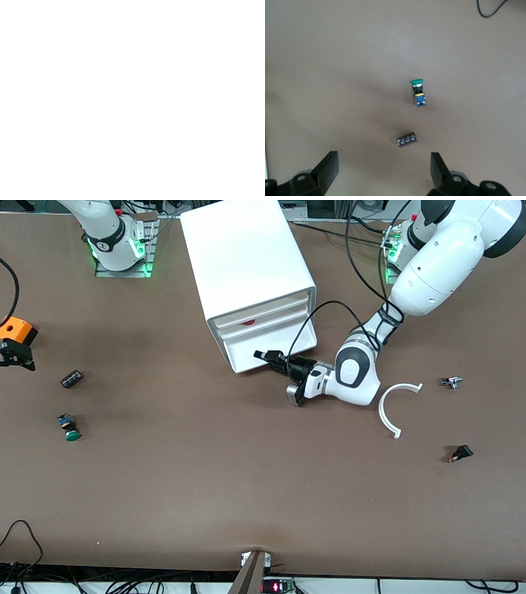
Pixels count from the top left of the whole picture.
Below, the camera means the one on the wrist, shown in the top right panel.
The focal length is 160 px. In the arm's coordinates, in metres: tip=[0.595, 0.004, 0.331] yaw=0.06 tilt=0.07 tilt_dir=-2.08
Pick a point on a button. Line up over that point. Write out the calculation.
Button: pixel (418, 92)
Where the gripper would land: (395, 99)
Gap right in the image ≈ 0.066 m
Gap up in the image ≈ 0.025 m
Image right, in the arm's axes = (cos(yaw), sin(yaw)) = (cos(0.06), sin(0.06)) = (0.998, 0.060)
Image up, in the arm's axes = (-sin(yaw), cos(yaw)) = (-0.060, 0.998)
Move = gap right × image right + gap up × image up = 0.066 × (0.998, 0.060) + 0.025 × (-0.060, 0.998) = (0.064, 0.029) m
Goal = tip + move = (0.595, 0.004) + (0.064, 0.029) = (0.659, 0.033) m
Length of the move = √(0.064² + 0.029²) = 0.070 m
Already lined up (within 0.02 m)? 0.070 ≥ 0.02, so no
